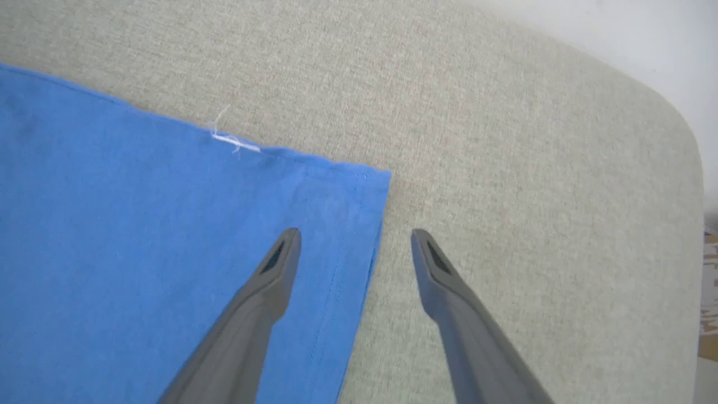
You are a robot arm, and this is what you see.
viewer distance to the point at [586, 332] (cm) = 17.1
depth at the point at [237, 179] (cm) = 14.8
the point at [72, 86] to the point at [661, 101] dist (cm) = 44.5
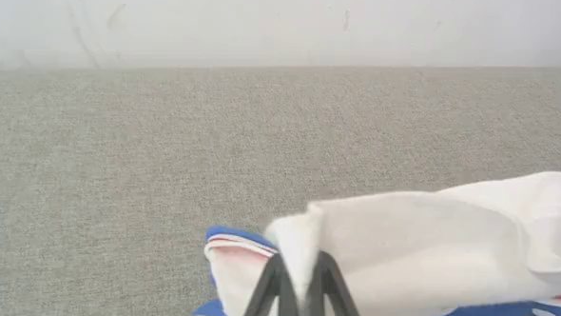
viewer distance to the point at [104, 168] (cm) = 29.1
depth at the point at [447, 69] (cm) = 42.3
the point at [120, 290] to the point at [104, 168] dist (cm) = 9.2
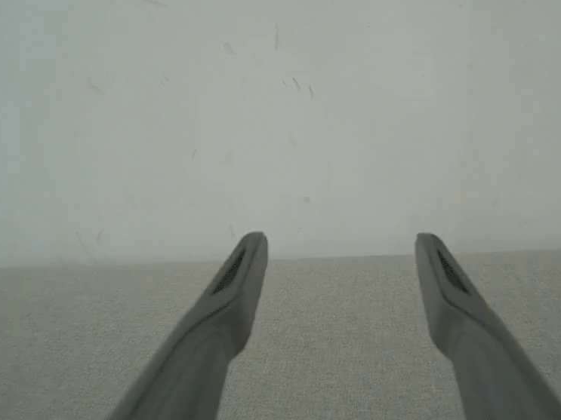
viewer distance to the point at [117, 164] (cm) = 60.2
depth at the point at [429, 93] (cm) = 44.1
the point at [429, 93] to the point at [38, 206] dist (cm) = 64.5
